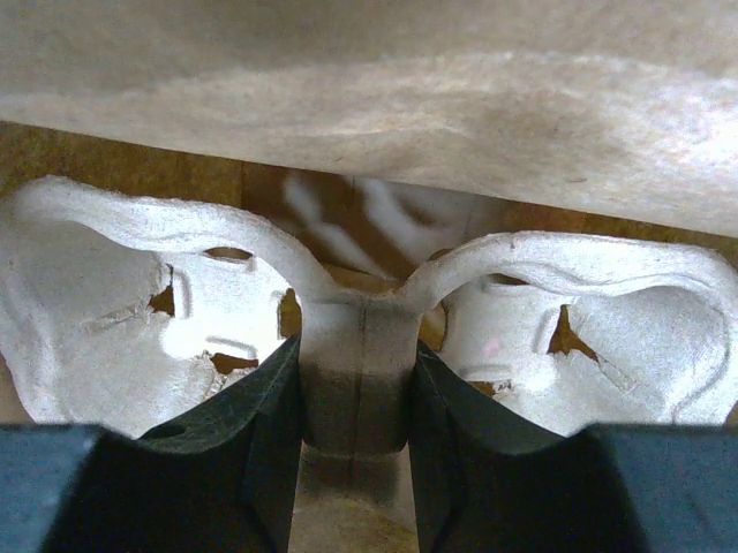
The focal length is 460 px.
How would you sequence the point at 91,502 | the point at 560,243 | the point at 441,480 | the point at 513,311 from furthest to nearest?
1. the point at 513,311
2. the point at 560,243
3. the point at 441,480
4. the point at 91,502

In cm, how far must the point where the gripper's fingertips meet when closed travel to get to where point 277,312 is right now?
3.1

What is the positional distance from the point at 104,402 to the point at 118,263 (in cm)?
4.8

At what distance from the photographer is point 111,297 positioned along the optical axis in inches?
6.02

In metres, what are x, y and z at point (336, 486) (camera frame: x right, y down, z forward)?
(-0.008, 0.059, 0.126)

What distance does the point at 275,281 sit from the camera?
152 millimetres

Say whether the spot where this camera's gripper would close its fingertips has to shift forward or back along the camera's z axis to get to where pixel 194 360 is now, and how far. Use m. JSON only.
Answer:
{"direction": "forward", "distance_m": 0.021}

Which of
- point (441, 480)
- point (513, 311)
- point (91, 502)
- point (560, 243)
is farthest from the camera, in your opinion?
point (513, 311)

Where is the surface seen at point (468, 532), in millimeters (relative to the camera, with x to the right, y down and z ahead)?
(14, 36, 62)

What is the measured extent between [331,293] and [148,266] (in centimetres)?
7.8

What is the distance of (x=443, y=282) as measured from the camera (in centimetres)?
10.8

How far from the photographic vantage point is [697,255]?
10.9 centimetres

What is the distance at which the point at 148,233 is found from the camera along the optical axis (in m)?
0.122

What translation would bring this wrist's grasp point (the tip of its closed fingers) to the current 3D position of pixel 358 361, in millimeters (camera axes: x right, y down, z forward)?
(1, 3, -36)

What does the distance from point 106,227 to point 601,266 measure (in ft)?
0.429

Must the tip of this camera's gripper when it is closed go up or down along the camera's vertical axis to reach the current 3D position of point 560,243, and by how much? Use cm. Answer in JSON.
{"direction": "up", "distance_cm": 2.6}

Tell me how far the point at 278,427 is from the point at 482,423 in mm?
33

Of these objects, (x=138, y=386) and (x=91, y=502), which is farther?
(x=138, y=386)

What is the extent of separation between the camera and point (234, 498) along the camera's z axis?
0.193ft

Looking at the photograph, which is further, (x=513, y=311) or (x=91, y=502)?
(x=513, y=311)

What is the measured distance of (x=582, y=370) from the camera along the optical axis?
15.5cm

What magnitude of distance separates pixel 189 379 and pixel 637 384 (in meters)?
0.152

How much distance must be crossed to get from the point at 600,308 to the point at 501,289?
35mm

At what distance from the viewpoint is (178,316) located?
16.0 cm

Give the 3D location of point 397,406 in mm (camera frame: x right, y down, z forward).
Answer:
(8, 33, 115)

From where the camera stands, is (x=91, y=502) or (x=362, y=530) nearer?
(x=91, y=502)

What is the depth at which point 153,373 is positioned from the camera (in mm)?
163
